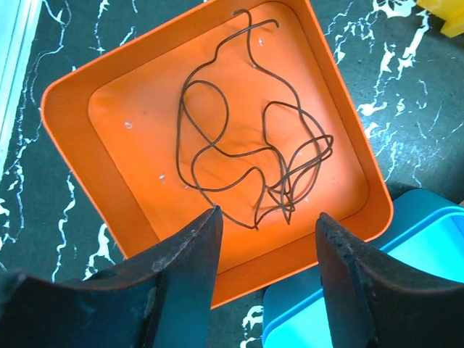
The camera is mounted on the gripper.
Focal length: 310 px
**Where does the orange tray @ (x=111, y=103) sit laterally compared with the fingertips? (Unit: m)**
Left: 0.125 metres.

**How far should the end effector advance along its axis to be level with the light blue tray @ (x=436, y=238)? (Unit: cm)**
5.1 centimetres.

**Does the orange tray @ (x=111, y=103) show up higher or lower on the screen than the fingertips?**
Higher.

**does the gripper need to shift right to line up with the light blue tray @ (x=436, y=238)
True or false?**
True.

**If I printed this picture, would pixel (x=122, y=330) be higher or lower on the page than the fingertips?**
Lower.

